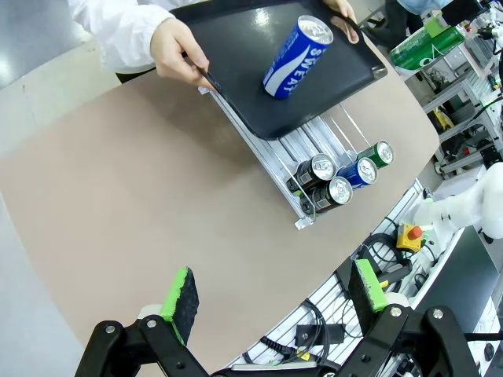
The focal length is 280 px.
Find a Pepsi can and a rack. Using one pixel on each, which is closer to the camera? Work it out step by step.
Pepsi can: at (360, 173), depth ~ 50.2 cm
Rack: at (280, 156), depth ~ 61.4 cm
Compare the depths: 50.2 < 61.4
Answer: Pepsi can
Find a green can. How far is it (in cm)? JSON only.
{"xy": [381, 153], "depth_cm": 53.3}
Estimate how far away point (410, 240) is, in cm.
78.6
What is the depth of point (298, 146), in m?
0.635
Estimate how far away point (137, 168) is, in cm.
51.6
